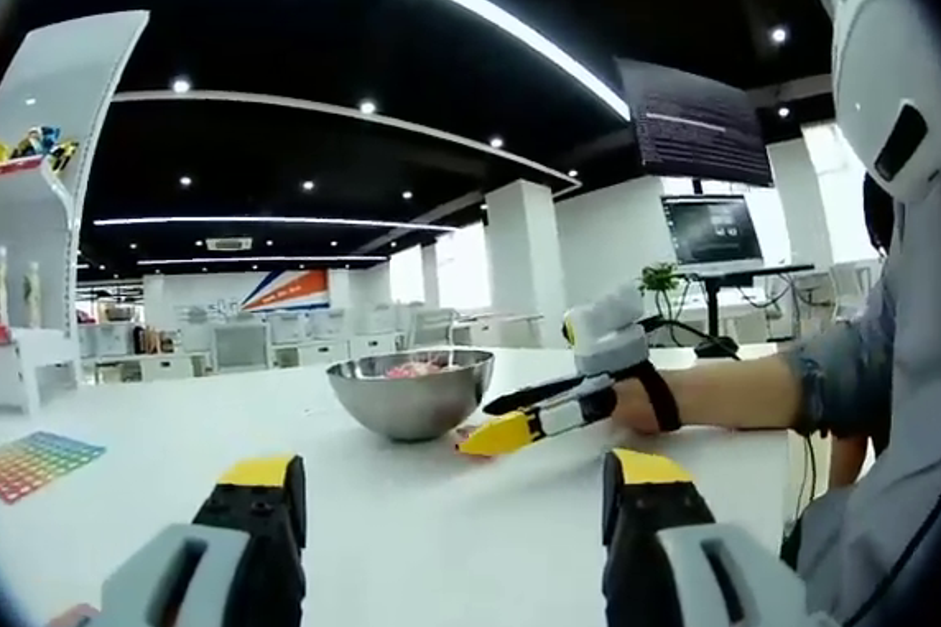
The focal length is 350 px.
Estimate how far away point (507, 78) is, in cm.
273.5
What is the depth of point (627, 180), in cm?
460.2
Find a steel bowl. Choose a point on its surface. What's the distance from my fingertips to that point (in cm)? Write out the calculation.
Where the fingertips would meet: pixel (447, 426), depth ≈ 12.4 cm
Steel bowl: pixel (402, 412), depth ≈ 32.0 cm
Ahead = object depth − fingertip depth = 32.0 − 12.4 = 19.6 cm
Right of the fingertips ≈ -4.8 cm
Down from the fingertips ≈ 6.5 cm
Straight-line distance = √(ahead² + right² + down²) = √(19.6² + (-4.8)² + 6.5²) = 21.2 cm
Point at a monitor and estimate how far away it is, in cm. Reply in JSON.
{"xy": [713, 231], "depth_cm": 81.0}
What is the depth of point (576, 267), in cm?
534.6
